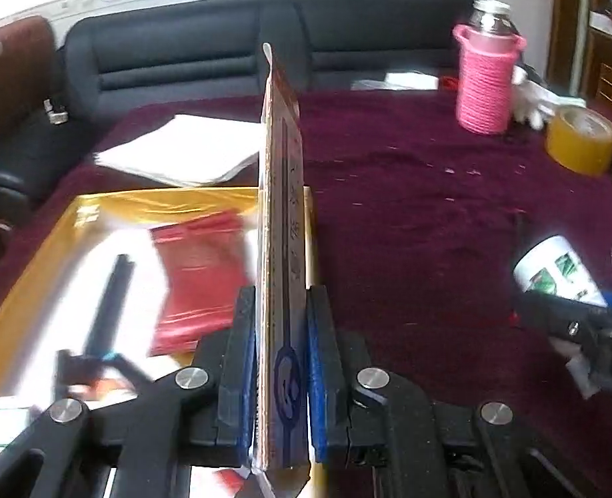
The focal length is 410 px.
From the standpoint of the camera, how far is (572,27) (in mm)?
1237

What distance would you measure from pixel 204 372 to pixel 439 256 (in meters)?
0.290

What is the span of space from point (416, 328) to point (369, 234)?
0.111m

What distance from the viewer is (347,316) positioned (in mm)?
295

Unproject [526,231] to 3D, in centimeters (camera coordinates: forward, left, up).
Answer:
(35.5, -21.3, 1.0)

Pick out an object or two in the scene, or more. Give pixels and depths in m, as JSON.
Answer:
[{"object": "yellow tray", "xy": [23, 278], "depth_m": 0.261}, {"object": "flat orange-and-white carton", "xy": [279, 224], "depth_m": 0.107}, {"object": "black pen", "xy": [106, 311], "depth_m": 0.286}, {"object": "red packet", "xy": [203, 278], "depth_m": 0.266}]

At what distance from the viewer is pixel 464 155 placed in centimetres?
47.1

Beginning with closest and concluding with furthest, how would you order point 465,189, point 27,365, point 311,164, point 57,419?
point 57,419
point 27,365
point 465,189
point 311,164

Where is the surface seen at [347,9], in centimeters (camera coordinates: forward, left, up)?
(127.1, -15.9, 84.3)

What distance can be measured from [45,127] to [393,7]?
134.1cm

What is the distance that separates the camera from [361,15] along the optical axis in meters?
1.278

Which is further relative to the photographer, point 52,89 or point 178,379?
point 52,89

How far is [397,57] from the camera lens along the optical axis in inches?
52.72

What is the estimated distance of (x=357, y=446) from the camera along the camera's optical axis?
7.0cm

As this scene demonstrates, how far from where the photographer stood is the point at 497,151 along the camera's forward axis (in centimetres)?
47.7

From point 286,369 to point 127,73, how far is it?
150.1 centimetres

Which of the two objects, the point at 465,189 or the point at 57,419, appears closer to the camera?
the point at 57,419

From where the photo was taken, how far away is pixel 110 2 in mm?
1324
